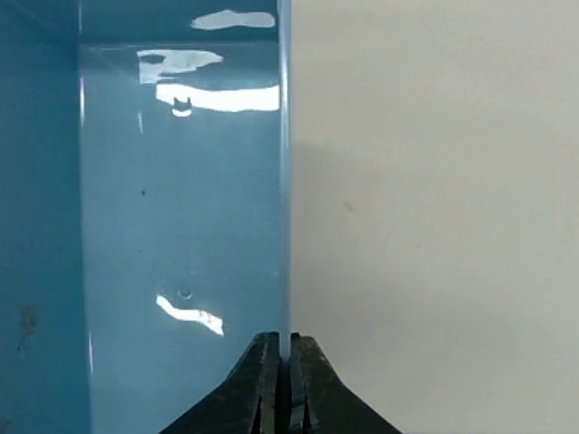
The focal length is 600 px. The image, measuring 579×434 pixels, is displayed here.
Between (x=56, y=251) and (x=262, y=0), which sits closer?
(x=262, y=0)

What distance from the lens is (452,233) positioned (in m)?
0.340

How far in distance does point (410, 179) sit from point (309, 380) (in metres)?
0.244

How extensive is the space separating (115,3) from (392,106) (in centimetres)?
21.1

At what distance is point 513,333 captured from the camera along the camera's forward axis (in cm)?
34.8

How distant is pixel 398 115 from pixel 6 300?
0.243 metres

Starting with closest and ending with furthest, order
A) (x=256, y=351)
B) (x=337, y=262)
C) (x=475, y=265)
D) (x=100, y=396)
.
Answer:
(x=256, y=351) → (x=100, y=396) → (x=337, y=262) → (x=475, y=265)

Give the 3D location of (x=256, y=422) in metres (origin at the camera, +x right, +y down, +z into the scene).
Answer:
(-0.005, 0.030, 0.086)

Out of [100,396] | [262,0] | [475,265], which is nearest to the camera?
[262,0]

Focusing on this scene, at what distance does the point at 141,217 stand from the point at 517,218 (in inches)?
9.67

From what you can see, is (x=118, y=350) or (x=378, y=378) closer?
(x=118, y=350)

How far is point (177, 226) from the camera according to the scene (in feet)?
0.611

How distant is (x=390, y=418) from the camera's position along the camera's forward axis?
12.79 inches

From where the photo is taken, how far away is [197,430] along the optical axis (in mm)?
82

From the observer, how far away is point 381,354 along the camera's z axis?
12.81 inches

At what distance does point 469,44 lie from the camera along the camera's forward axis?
0.349 metres

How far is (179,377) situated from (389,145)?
19.4 centimetres

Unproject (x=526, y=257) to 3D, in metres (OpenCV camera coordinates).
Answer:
(0.141, 0.024, 0.353)

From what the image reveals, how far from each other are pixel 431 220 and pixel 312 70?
0.346ft

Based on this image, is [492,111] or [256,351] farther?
[492,111]

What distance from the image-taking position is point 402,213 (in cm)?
33.3

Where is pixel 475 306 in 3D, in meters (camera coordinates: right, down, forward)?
(0.108, 0.052, 0.342)

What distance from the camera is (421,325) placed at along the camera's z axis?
0.333m
